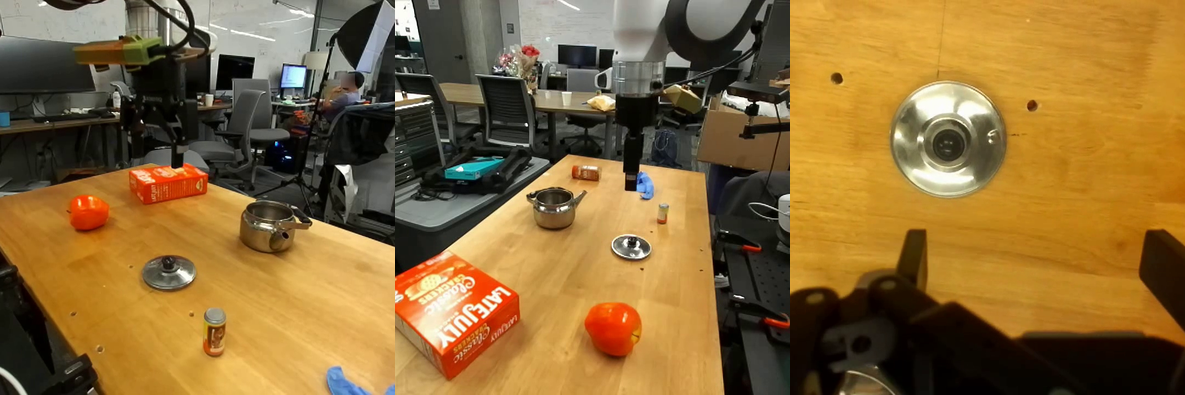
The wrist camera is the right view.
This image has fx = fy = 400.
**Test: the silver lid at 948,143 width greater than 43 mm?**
Yes.

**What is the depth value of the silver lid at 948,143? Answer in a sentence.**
The image puts the silver lid at 948,143 at a depth of 308 mm.

